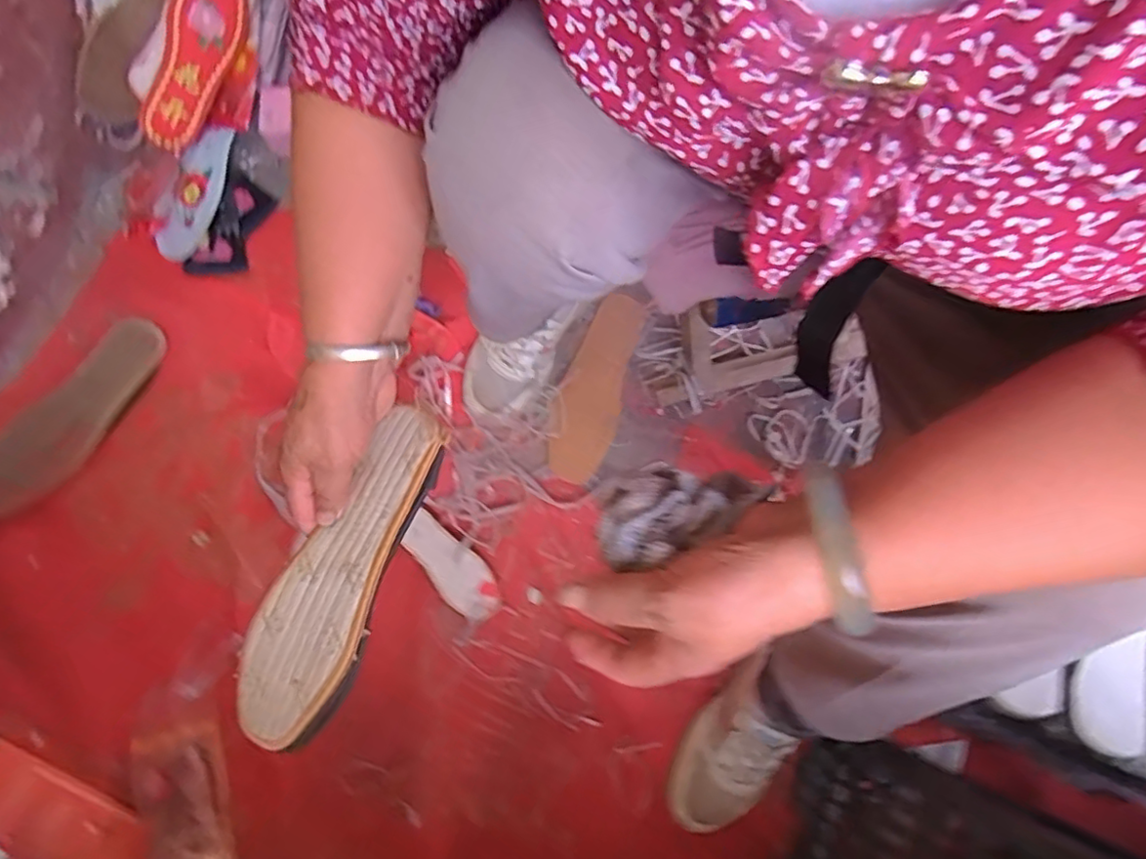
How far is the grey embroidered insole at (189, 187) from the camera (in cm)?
71.6
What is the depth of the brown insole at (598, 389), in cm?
72.4
